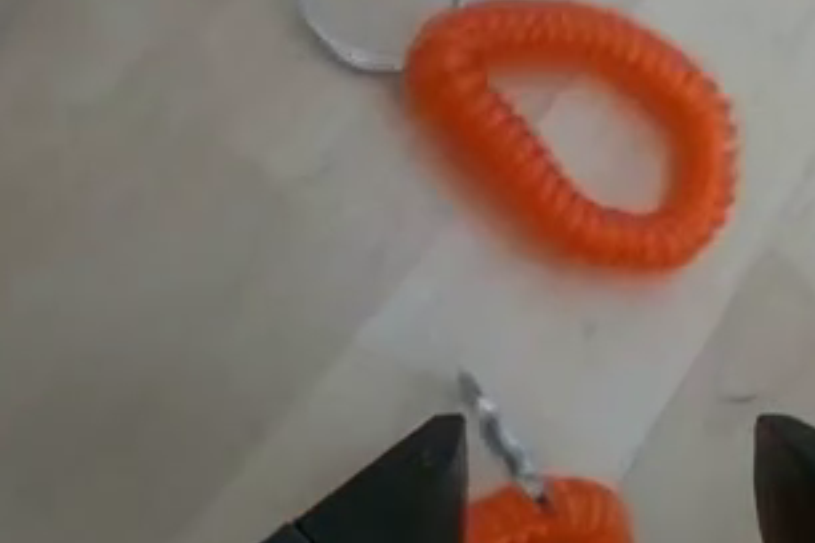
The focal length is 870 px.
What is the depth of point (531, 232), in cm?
13.8
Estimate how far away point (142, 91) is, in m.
0.12
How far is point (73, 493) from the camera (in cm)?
10.6
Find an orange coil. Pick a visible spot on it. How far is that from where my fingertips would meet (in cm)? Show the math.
Where the fingertips would meet: at (609, 443), depth ≈ 11.0 cm
Orange coil: at (555, 33), depth ≈ 14.1 cm
Forward = object depth - fingertip depth = 14.1 - 11.0 = 3.1 cm
Right of the fingertips ≈ -0.6 cm
Down from the fingertips ≈ -6.2 cm
Straight-line distance = sqrt(forward^2 + right^2 + down^2) = sqrt(3.1^2 + (-0.6)^2 + (-6.2)^2) = 7.0 cm
